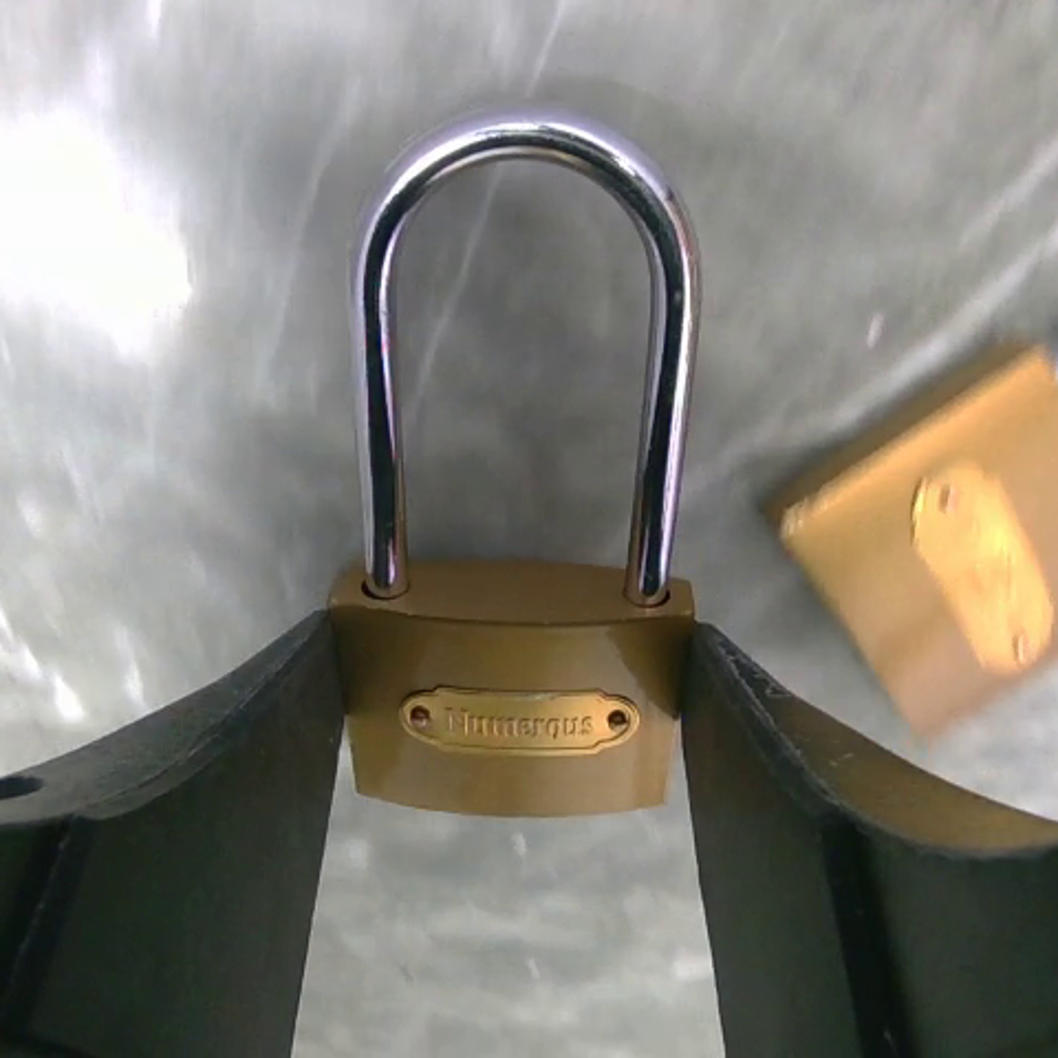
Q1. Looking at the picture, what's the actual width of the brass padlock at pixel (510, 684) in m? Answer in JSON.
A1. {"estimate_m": 0.045}

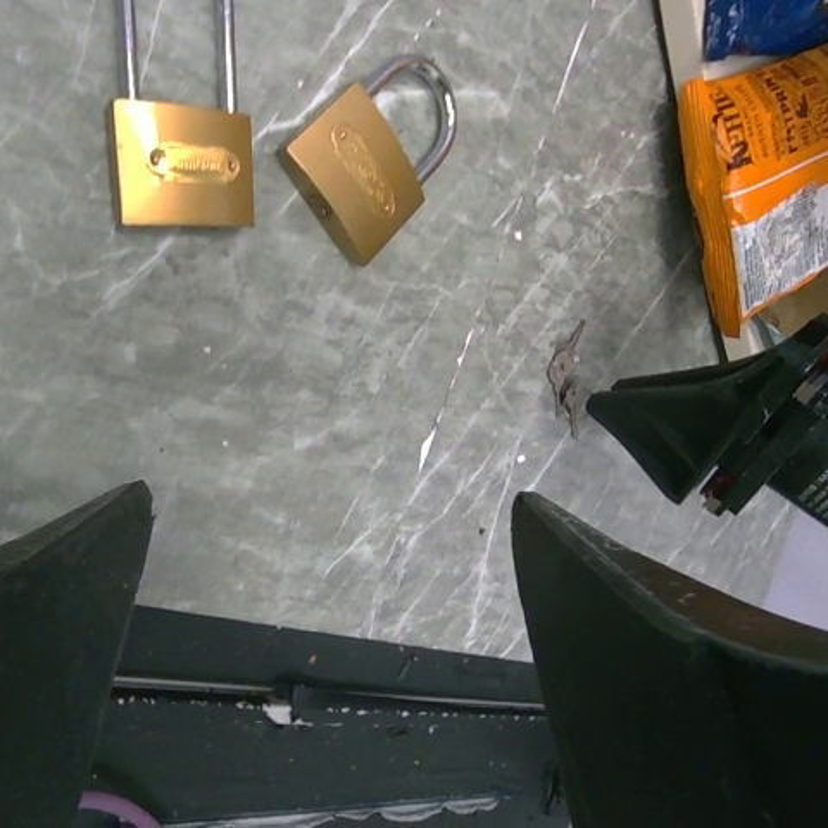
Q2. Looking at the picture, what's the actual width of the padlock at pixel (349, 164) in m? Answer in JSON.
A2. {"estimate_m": 0.064}

